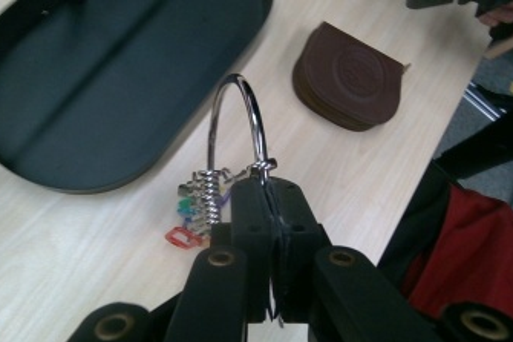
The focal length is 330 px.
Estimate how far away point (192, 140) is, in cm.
29.2
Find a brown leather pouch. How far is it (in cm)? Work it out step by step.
Position in the image: (346, 77)
Edge pixels: (300, 56), (396, 108)
Span in pixels = sqrt((396 - 300)^2 + (108 - 56)^2) = 109 px
True span ≈ 10.7 cm
Distance = focal length * true span / span in pixels = 330 * 10.7 / 109 = 32.4 cm
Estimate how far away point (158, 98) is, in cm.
29.0
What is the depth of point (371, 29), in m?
0.37
